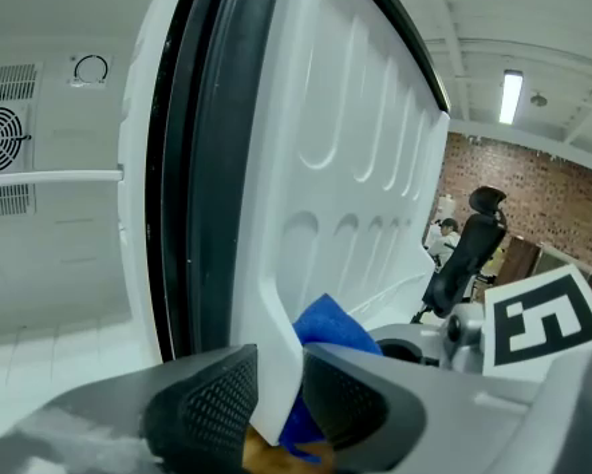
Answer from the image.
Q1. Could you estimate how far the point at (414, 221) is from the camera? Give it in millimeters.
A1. 321 millimeters

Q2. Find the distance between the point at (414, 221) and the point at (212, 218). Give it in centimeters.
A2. 33.5 centimeters

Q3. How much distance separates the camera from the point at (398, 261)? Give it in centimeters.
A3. 34.2 centimeters

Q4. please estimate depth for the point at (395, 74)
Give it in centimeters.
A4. 16.4 centimeters

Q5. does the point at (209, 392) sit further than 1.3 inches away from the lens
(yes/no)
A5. Yes

